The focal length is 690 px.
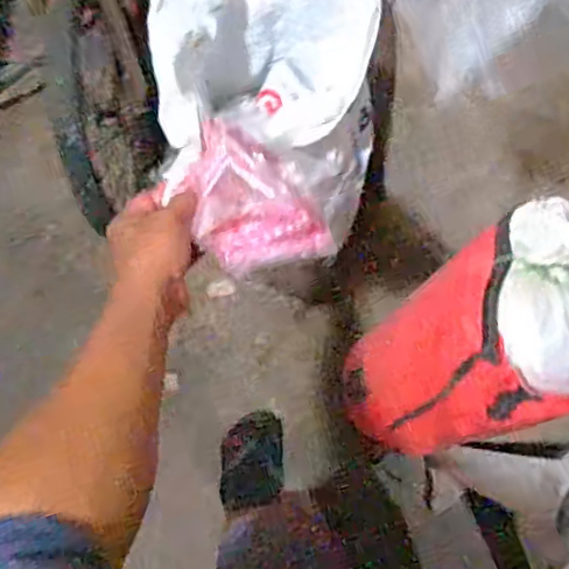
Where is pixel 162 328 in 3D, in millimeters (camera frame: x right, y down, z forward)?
(-92, 33, 524)

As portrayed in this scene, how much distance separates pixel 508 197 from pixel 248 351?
2.143ft

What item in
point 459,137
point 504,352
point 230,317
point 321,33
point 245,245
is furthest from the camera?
point 230,317

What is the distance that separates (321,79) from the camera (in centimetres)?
122.6

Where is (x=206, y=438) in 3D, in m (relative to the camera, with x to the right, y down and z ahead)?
(-0.145, 0.289, 1.299)

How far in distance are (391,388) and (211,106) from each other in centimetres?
57.0

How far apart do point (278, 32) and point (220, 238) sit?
2.223ft

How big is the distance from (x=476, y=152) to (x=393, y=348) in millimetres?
340

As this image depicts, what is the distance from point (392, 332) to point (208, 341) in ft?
1.510

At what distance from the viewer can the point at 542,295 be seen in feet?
2.811

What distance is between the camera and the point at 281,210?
1.714ft

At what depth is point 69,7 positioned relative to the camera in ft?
3.561

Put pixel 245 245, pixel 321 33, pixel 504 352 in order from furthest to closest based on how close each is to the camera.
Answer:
1. pixel 321 33
2. pixel 504 352
3. pixel 245 245

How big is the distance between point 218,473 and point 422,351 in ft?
1.502

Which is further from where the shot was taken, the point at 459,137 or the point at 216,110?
the point at 216,110

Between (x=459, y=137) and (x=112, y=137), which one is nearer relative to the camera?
(x=459, y=137)

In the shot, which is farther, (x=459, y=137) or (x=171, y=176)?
(x=459, y=137)

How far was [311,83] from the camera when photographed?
1.229 m

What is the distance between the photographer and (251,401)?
57.42 inches

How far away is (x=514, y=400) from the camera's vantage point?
863 millimetres

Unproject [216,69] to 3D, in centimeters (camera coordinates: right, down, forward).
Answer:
(-11.7, -37.0, 117.1)

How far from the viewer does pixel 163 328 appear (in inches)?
20.74

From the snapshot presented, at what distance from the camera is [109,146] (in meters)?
1.212
